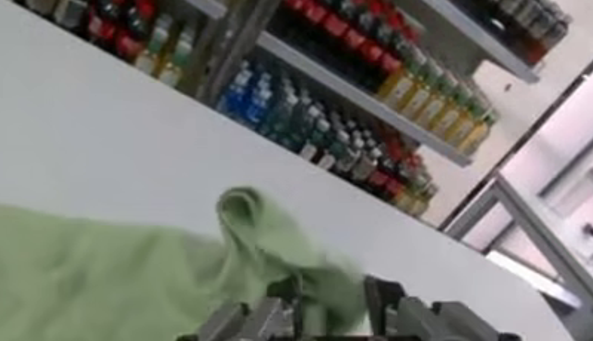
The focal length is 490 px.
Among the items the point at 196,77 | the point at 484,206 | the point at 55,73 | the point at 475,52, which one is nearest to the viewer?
the point at 55,73

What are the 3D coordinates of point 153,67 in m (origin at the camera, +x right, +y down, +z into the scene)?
(-0.397, -0.285, 1.362)

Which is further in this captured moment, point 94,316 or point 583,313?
point 583,313

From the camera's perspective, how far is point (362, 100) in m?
1.507

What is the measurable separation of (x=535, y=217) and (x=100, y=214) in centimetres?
132.5

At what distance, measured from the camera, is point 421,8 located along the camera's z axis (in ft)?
5.669

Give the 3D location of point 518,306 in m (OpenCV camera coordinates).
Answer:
(0.317, 0.194, 0.691)

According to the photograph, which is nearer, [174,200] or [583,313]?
[174,200]

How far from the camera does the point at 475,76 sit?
1.916 metres

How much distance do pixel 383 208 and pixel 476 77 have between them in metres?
1.440

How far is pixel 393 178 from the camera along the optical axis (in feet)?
5.555

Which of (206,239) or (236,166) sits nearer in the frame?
(206,239)

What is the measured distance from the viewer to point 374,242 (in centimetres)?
56.3

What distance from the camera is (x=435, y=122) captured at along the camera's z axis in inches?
63.89

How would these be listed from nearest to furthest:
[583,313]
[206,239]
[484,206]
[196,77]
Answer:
[206,239], [583,313], [196,77], [484,206]

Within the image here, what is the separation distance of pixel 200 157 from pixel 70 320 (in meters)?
0.237

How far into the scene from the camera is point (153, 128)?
1.506ft

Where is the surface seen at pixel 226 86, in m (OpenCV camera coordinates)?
(-0.194, -0.231, 1.357)

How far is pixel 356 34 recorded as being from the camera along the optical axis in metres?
1.425

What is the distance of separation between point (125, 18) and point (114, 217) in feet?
3.615

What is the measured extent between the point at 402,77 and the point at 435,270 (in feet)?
3.306

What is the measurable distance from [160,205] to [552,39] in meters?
1.573

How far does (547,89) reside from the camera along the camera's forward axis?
5.692 ft
